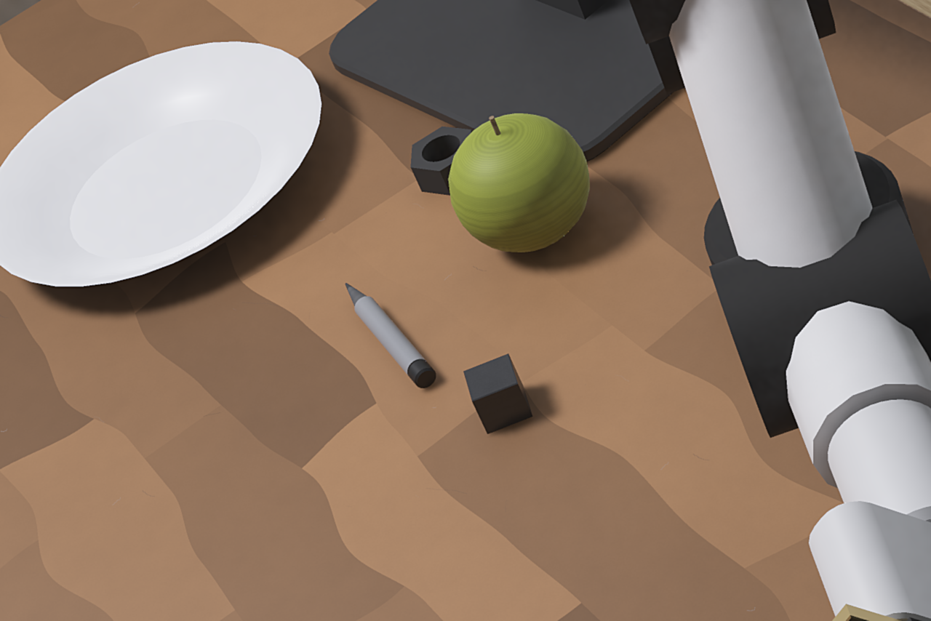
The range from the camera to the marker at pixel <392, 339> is 124.0 centimeters.
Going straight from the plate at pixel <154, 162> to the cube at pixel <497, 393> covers 34.2 centimeters.
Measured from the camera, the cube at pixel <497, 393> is 117.1 centimeters away.
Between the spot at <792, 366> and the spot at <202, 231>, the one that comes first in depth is the spot at <792, 366>.
